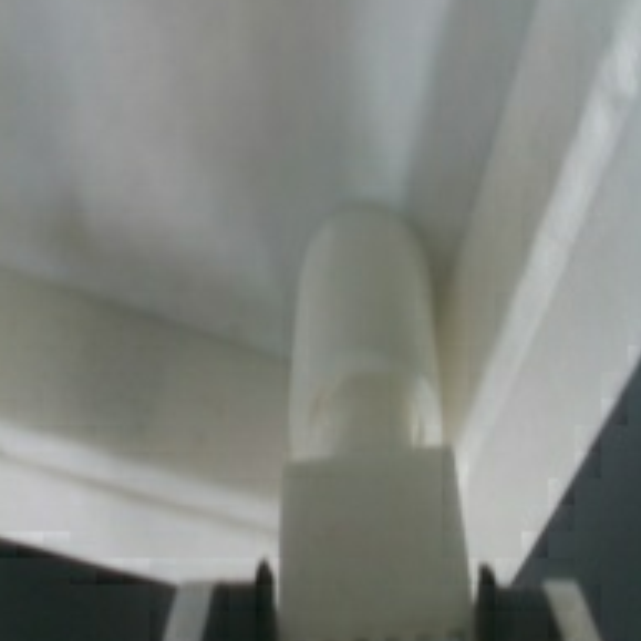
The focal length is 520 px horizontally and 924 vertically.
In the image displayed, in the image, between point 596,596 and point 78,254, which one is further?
point 596,596

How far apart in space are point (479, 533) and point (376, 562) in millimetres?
63

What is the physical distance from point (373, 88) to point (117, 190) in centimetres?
5.9

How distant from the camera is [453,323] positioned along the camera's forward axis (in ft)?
0.389

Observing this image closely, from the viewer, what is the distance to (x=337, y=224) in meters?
0.117

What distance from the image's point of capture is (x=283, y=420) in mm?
132

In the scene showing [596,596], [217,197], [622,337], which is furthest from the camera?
[596,596]

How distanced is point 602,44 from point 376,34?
4.1 cm

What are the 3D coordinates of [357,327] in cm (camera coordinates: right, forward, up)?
(0.7, 9.8, -0.1)

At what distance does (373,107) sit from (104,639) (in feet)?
0.605

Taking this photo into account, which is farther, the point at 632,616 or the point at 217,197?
the point at 632,616

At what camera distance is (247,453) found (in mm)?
127

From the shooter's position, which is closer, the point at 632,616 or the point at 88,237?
the point at 88,237

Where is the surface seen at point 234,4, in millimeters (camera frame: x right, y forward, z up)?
(-16, 100, 34)

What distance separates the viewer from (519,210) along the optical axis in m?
0.094

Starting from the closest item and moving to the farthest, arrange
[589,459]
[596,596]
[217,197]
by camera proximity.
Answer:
[217,197] < [589,459] < [596,596]

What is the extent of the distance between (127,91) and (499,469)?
91 mm

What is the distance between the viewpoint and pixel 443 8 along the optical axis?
3.87 inches

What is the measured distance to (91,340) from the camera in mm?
128

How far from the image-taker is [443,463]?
0.243 feet

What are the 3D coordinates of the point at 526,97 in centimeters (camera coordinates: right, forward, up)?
(3.9, 9.7, 2.3)

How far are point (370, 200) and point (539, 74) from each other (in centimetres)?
3.8

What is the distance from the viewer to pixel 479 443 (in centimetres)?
11.0
